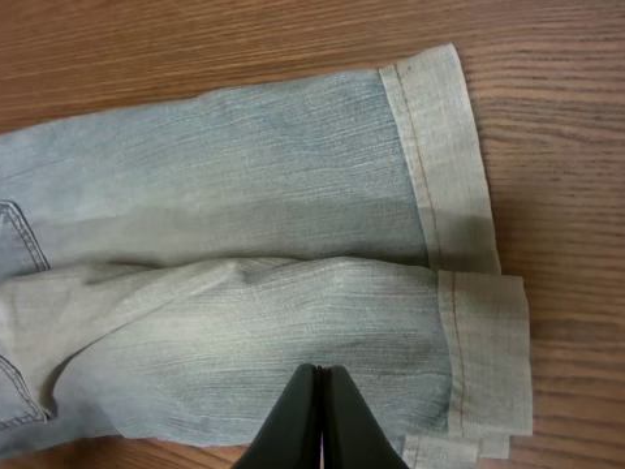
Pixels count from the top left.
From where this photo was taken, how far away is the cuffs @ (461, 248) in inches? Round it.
Approximately 8 inches
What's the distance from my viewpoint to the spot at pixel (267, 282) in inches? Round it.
Approximately 9 inches
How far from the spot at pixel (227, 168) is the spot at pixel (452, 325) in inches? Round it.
Approximately 6 inches
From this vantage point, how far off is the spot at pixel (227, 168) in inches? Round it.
Approximately 10 inches
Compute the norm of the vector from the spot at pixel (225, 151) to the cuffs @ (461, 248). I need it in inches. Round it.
Approximately 6 inches
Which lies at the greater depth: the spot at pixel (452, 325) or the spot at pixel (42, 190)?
The spot at pixel (42, 190)
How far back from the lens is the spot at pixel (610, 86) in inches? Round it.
Approximately 7 inches
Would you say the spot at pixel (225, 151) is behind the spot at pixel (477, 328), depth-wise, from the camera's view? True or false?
True
